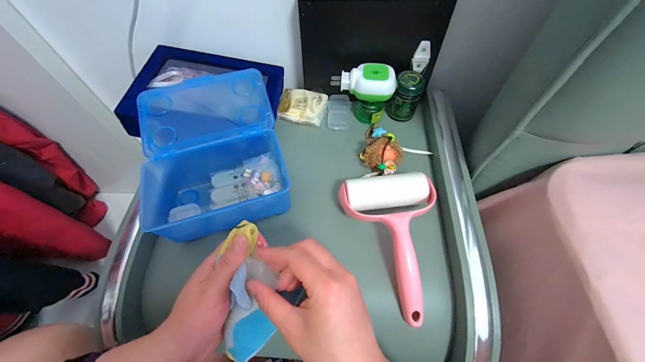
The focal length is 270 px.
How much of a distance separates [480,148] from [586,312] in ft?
0.663

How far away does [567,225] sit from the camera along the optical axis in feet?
0.897

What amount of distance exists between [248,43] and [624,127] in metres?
0.475

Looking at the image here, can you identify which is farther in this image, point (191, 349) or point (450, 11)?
point (450, 11)

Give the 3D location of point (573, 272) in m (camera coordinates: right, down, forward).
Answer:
(0.233, 0.085, 0.253)

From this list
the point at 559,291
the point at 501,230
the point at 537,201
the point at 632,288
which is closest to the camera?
the point at 632,288

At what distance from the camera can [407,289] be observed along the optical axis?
0.970 ft

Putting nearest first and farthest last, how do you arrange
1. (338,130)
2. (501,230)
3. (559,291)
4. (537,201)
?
(559,291) → (537,201) → (501,230) → (338,130)

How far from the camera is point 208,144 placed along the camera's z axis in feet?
1.114

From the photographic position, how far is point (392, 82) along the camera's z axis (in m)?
0.383

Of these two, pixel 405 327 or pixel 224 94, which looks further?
pixel 224 94

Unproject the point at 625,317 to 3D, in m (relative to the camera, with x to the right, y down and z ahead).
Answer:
(0.246, 0.111, 0.222)

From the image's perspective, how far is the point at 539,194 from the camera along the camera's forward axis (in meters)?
0.307

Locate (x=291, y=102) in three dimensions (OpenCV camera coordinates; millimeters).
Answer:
(-51, -130, 454)

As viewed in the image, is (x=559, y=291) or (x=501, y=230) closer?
(x=559, y=291)

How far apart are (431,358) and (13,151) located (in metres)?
0.794

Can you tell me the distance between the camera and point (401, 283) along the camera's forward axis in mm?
300

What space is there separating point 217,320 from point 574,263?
332 millimetres

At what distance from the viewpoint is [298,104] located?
1.478 ft

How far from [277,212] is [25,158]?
571 mm

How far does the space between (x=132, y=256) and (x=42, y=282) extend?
1.426 ft

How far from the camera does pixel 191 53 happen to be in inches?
17.47

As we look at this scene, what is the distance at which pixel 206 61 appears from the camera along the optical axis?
45.2cm
